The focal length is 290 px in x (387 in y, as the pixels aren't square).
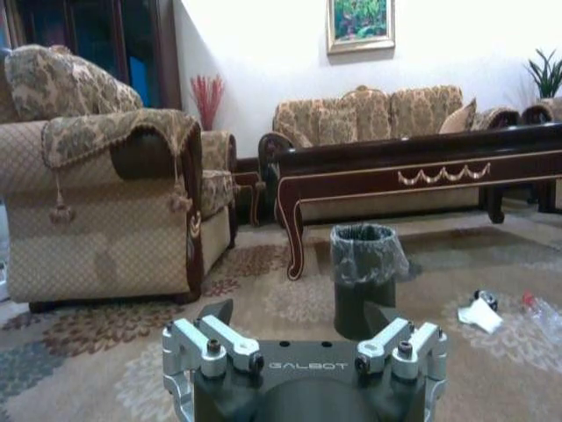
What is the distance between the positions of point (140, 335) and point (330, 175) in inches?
38.80

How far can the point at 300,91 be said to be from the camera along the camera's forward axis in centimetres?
334.0

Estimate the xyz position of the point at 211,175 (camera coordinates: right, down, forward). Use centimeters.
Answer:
(-39.8, -15.0, 155.3)

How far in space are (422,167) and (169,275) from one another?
125.9 centimetres

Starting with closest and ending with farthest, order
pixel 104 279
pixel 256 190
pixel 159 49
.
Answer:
1. pixel 104 279
2. pixel 256 190
3. pixel 159 49

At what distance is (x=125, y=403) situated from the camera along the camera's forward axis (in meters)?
0.777

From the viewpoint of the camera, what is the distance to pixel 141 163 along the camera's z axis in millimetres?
1131

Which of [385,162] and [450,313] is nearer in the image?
[450,313]

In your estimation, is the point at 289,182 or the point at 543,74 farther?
the point at 543,74

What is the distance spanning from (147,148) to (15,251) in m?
0.816

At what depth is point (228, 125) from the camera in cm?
337.9

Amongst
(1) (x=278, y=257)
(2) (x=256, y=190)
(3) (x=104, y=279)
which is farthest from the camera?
(2) (x=256, y=190)

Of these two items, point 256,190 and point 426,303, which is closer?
point 426,303

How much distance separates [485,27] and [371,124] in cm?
157.4

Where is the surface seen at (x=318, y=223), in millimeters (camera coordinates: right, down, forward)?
(311, 80, 2576)

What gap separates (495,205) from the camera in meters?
2.084

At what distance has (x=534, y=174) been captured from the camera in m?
1.326

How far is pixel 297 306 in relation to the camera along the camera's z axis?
3.954 ft

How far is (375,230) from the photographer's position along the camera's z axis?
1065 mm

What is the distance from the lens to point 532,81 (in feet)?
10.469

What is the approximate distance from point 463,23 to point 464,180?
262.9 centimetres

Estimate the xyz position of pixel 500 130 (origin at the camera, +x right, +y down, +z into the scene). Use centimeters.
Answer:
(101.8, -28.6, 132.4)

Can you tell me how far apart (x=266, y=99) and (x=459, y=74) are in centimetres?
223.2
